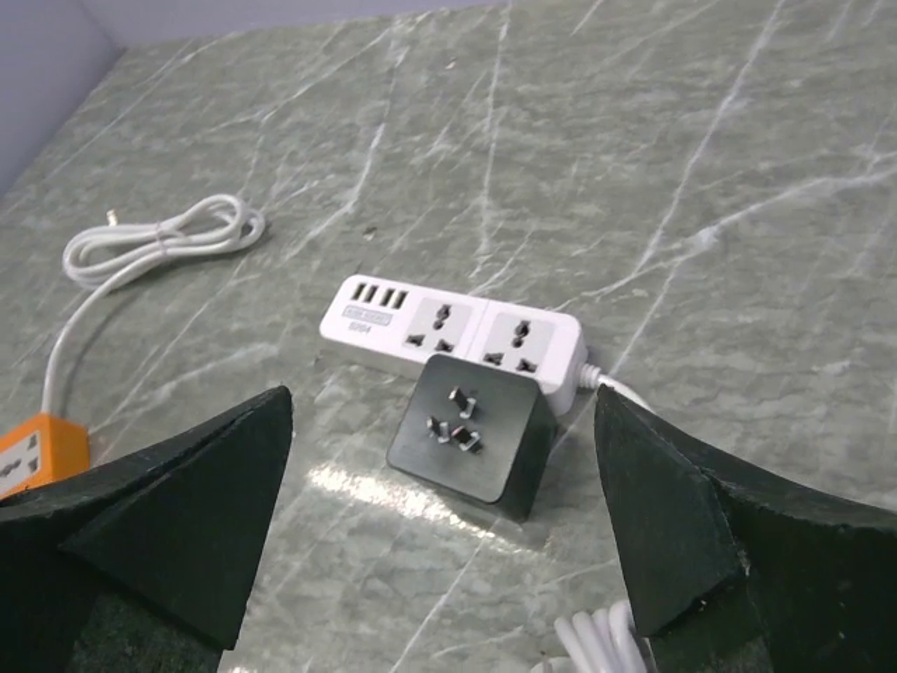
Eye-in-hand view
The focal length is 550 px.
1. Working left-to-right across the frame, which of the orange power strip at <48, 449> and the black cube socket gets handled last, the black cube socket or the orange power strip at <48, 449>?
The black cube socket
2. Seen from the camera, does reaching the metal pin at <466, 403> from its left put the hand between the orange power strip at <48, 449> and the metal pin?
Yes
